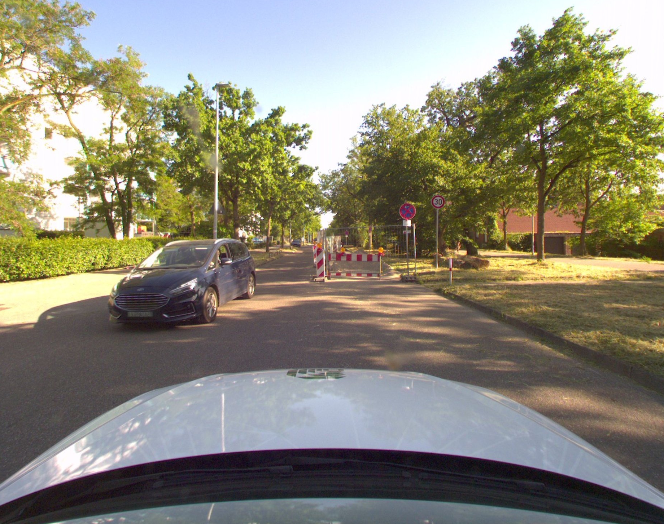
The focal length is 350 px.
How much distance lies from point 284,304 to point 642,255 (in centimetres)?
2696

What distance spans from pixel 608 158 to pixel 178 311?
20904 millimetres

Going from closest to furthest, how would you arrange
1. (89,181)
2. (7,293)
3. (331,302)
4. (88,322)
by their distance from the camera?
(88,322) → (331,302) → (7,293) → (89,181)

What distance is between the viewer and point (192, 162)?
20124mm

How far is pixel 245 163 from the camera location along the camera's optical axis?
18581mm

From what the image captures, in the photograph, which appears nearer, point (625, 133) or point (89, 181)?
point (625, 133)

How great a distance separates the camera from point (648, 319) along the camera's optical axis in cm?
604

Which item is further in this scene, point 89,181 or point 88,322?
point 89,181

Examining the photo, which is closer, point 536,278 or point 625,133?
point 536,278

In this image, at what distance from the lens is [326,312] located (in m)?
7.46

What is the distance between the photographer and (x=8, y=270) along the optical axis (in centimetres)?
1146

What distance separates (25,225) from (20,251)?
5930 mm

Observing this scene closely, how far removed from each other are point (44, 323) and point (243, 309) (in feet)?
13.2

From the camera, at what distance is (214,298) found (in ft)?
22.5

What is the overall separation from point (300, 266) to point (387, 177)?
23.6 ft

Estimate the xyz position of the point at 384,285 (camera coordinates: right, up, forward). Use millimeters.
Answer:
(1702, -746, 11884)

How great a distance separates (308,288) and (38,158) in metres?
31.4

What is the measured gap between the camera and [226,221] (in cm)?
3961

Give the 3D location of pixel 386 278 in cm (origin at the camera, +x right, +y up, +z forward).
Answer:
(210, -61, 1417)

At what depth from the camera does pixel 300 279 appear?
13.8m

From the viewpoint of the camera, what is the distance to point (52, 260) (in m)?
12.6

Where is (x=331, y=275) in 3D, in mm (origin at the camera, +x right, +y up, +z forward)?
(-65, -537, 15074)

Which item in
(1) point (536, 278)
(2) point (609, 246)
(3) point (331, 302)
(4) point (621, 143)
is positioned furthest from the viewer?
(2) point (609, 246)
